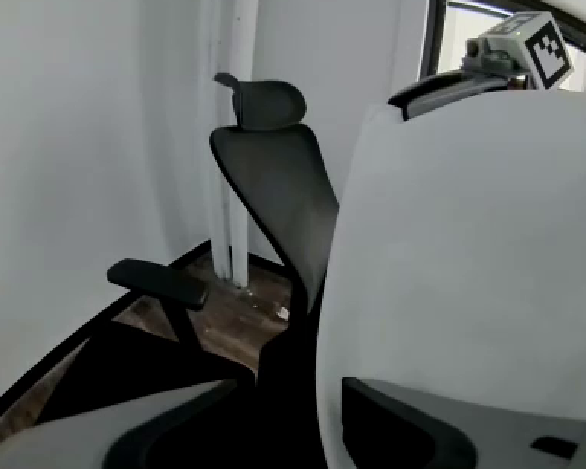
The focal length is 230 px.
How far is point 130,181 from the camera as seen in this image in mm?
1042

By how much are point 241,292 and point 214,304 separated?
0.213m

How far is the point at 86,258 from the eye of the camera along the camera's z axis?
90.2cm

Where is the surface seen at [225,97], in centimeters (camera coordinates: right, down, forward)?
(-28.7, -60.1, 92.4)

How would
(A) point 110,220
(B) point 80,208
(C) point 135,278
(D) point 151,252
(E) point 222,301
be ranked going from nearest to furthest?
(C) point 135,278, (B) point 80,208, (A) point 110,220, (D) point 151,252, (E) point 222,301

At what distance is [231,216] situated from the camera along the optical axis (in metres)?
1.381

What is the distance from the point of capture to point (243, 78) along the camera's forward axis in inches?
33.95

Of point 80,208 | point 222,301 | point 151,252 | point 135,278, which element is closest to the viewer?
point 135,278

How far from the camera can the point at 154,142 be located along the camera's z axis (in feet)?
3.619

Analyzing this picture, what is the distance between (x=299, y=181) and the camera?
70.5cm

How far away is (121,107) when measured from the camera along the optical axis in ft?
2.882

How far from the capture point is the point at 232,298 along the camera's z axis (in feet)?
5.003

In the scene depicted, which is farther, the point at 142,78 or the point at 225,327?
the point at 225,327

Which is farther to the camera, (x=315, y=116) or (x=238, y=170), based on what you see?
(x=315, y=116)

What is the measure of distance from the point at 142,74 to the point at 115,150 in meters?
0.397

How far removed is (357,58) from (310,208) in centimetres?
67.7

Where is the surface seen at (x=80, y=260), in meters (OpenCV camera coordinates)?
(-1.026, 0.091, 0.870)

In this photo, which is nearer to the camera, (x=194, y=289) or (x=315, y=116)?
(x=194, y=289)

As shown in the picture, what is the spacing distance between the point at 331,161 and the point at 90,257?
125.7 cm

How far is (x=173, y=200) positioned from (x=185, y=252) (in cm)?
40.3

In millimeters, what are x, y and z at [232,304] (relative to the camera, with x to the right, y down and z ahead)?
(-414, 474, 1490)

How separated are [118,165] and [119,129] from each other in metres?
0.175

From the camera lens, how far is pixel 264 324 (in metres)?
1.400
